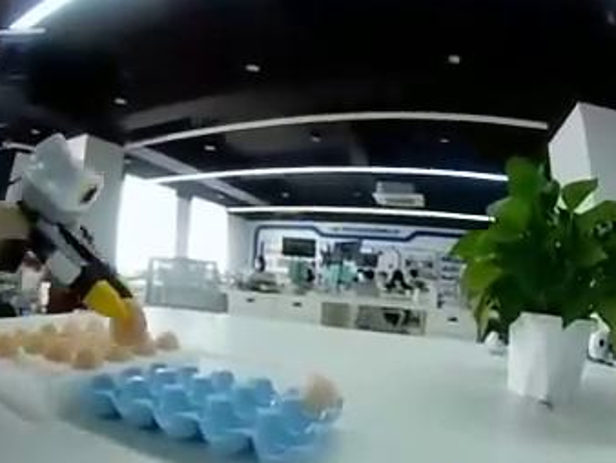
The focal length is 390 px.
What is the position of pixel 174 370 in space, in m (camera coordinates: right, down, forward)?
(-0.143, 0.149, 0.377)

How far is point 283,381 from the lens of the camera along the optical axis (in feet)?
1.71

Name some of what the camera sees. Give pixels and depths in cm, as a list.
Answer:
- loose eggs (48, 339): 40.2 cm
- plant (551, 261): 45.7 cm
- tray (199, 407): 29.5 cm

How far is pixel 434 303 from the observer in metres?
2.76

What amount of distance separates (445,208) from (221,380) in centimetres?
590.0

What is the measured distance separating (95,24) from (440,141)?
145.29 inches

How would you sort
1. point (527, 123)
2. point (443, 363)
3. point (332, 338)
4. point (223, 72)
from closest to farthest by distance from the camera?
point (443, 363) < point (332, 338) < point (223, 72) < point (527, 123)

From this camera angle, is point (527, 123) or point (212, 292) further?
point (527, 123)

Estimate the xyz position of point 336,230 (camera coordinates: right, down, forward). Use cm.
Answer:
(43.5, -1.9, 591.3)

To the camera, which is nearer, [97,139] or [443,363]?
[443,363]

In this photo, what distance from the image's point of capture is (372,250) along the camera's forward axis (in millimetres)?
5875

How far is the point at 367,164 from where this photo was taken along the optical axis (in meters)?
5.26

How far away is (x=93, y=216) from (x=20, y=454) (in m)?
4.61

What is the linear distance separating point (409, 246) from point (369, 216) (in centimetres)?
78.1

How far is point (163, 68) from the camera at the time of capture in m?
3.01

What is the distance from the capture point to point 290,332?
101.6 centimetres

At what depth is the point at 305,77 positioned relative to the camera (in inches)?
128.55

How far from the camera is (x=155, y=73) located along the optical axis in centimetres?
306.6
